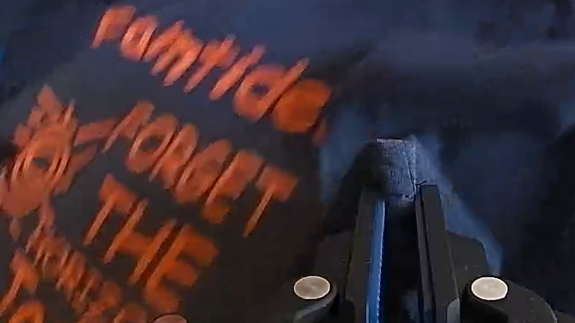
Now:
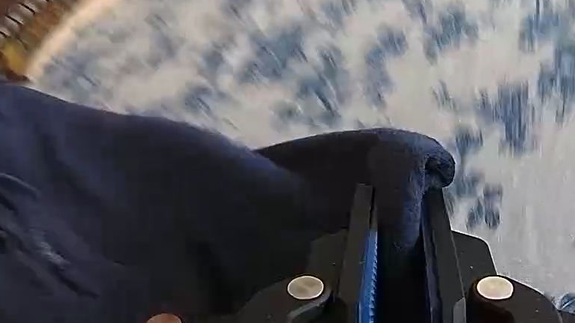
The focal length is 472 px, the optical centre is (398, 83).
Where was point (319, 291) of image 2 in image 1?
on the gripper
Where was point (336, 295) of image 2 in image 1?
on the gripper
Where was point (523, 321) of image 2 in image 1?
on the gripper
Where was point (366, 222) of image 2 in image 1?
on the gripper
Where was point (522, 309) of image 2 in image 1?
on the gripper
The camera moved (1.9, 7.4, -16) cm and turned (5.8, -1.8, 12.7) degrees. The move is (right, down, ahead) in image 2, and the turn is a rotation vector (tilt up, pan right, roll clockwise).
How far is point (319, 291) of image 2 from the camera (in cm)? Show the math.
In image 1: it moves with the camera, so can't triangulate
Estimated depth ≈ 7.6 cm
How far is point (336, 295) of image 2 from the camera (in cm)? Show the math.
In image 1: it moves with the camera, so can't triangulate
Estimated depth ≈ 7.8 cm
